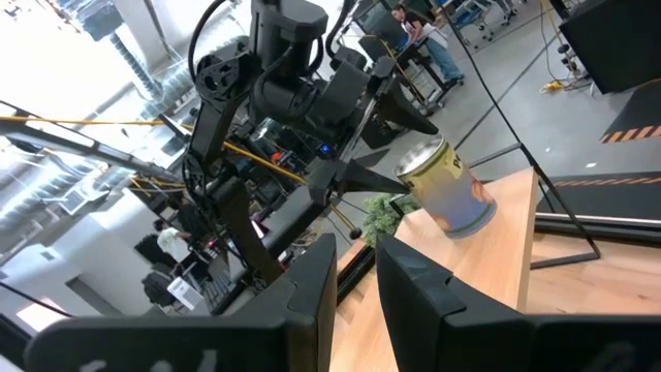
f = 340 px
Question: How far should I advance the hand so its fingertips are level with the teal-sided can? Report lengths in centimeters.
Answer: about 22.5 cm

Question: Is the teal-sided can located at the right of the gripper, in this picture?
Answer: yep

